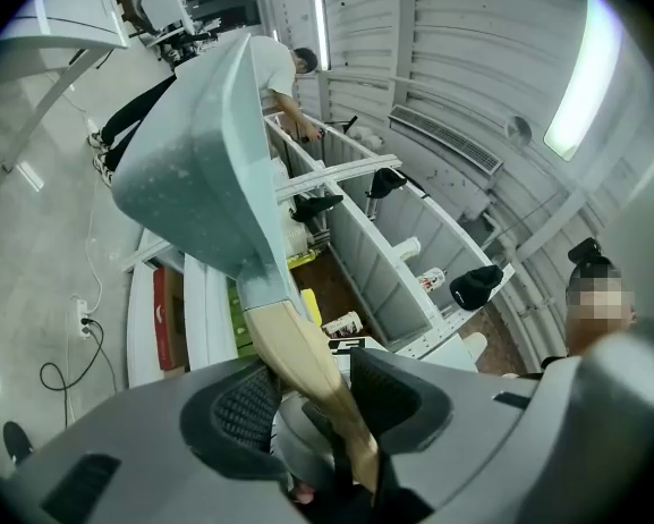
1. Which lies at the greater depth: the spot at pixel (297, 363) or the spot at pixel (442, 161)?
The spot at pixel (442, 161) is further.
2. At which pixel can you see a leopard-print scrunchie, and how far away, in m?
I don't see the leopard-print scrunchie anywhere in the frame.
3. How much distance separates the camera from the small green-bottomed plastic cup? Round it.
I don't see any small green-bottomed plastic cup in this image.
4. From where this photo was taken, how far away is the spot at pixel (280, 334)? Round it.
I'd estimate 0.11 m.
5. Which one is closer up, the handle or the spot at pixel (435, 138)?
The handle sits closer.
